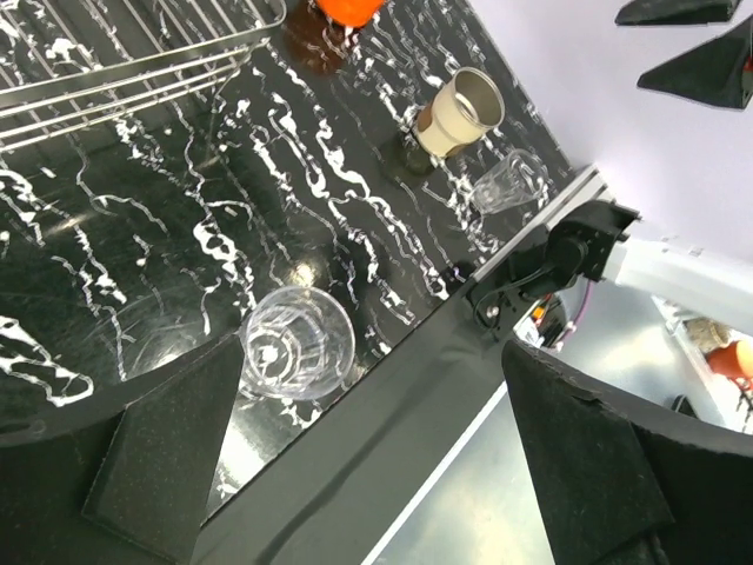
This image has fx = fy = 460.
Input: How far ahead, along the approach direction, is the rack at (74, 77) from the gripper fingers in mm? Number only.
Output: 191
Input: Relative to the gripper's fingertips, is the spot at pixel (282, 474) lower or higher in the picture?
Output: lower
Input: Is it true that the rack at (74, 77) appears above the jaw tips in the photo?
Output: yes
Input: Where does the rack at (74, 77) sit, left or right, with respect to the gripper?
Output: left
